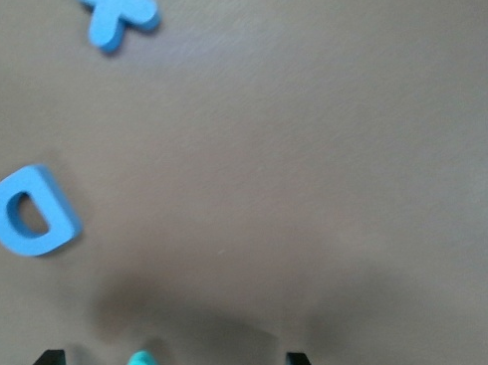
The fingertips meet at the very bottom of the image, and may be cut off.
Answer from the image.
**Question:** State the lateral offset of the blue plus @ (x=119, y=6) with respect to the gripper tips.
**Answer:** Estimate: 1.8 cm left.

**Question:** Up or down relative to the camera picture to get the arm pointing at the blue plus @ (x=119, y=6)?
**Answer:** Shift up, then it points at the blue plus @ (x=119, y=6).

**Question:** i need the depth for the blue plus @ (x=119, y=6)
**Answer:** Somewhere near 12.7 cm.

